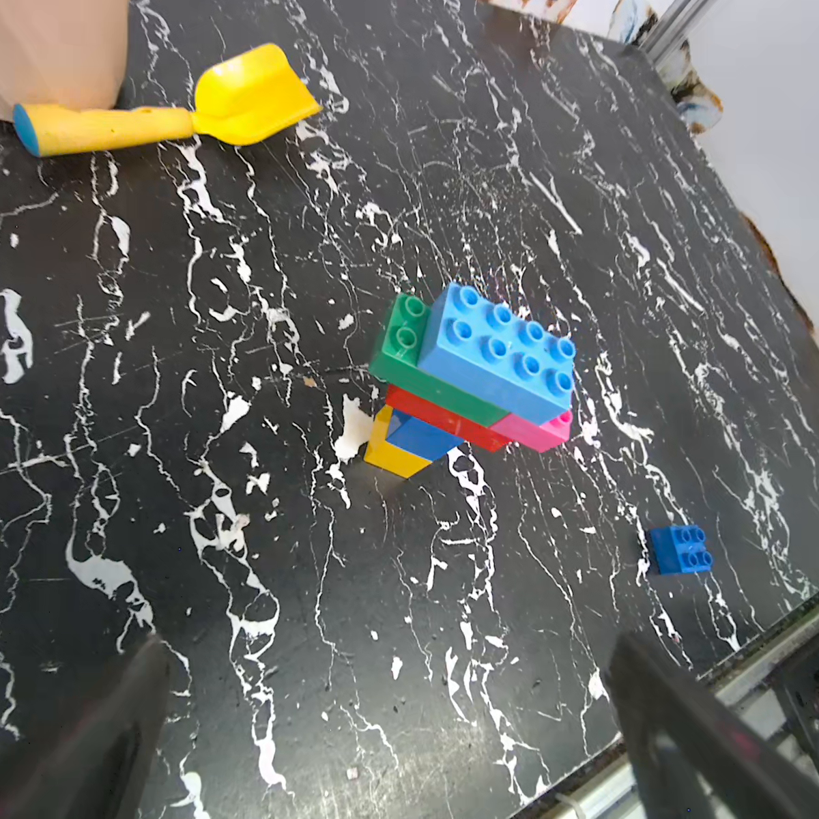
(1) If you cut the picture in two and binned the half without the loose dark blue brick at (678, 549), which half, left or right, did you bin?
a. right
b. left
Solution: b
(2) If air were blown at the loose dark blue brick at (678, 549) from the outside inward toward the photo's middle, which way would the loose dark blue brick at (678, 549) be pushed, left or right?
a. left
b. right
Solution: a
